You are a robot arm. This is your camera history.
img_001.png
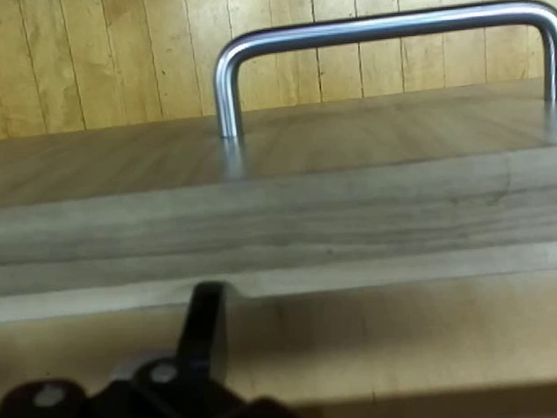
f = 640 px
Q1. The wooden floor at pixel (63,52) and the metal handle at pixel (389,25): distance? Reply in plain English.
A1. In the real scene, the wooden floor at pixel (63,52) and the metal handle at pixel (389,25) are separated by 820 mm, point to point.

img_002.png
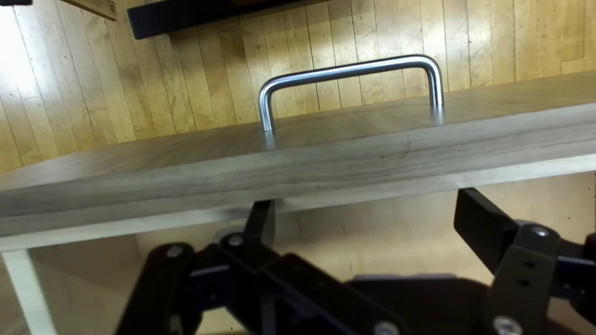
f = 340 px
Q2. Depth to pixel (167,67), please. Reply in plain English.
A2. Relative to the camera, pixel (167,67) sits at a depth of 914 mm.

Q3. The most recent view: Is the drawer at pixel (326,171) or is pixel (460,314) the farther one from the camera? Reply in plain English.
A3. Of the drawer at pixel (326,171) and pixel (460,314), the more remote from the camera is the drawer at pixel (326,171).

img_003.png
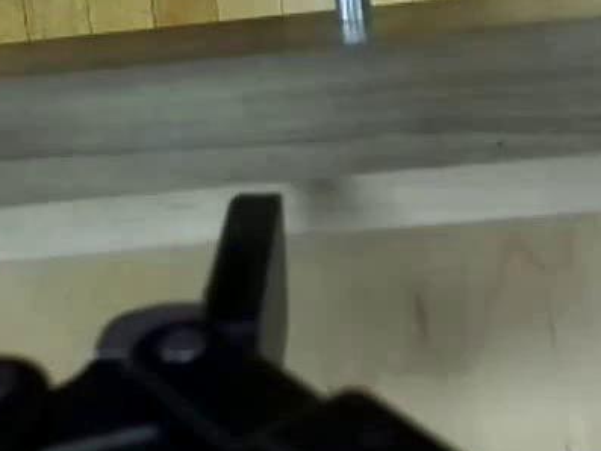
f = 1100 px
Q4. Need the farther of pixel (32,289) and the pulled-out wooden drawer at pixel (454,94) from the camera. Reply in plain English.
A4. Given pixel (32,289) and the pulled-out wooden drawer at pixel (454,94), the farther one from the lens is pixel (32,289).

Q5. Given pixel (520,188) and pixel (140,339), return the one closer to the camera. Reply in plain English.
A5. In the depth comparison of pixel (520,188) and pixel (140,339), the closer one is pixel (140,339).

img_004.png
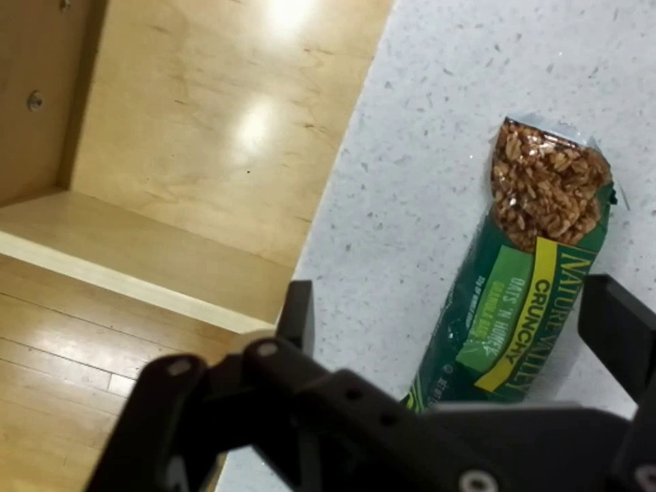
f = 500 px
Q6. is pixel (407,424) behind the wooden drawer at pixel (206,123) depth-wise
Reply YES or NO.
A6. NO

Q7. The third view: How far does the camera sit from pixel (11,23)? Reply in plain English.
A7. Along the camera's viewing axis, pixel (11,23) is 998 mm out.

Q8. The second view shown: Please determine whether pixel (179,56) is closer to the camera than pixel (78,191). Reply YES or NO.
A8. NO

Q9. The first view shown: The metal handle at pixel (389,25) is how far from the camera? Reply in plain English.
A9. The metal handle at pixel (389,25) lies at roughly 191 mm from the camera.

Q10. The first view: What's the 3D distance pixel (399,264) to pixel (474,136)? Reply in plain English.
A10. The direct distance between pixel (399,264) and pixel (474,136) works out to 37 mm.

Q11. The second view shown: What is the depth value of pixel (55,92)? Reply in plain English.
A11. Pixel (55,92) appears at a camera distance of 936 mm.

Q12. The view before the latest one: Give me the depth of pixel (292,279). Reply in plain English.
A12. Pixel (292,279) has a depth from the camera of 285 mm.

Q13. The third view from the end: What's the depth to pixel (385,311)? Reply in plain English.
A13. The range from the camera to pixel (385,311) is 73 mm.

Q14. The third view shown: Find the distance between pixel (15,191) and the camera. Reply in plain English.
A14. Pixel (15,191) has a depth from the camera of 175 mm.

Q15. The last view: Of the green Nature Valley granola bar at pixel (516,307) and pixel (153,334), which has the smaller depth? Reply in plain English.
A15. Of the green Nature Valley granola bar at pixel (516,307) and pixel (153,334), the shallower in depth is the green Nature Valley granola bar at pixel (516,307).

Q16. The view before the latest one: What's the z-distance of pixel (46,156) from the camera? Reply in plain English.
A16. Looking through the camera, pixel (46,156) is about 172 mm away.

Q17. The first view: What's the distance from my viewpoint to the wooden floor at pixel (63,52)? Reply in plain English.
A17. Relative to the camera, the wooden floor at pixel (63,52) sits at a depth of 920 mm.

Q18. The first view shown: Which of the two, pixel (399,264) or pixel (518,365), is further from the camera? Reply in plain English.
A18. Between pixel (399,264) and pixel (518,365), the object deeper in the scene is pixel (518,365).

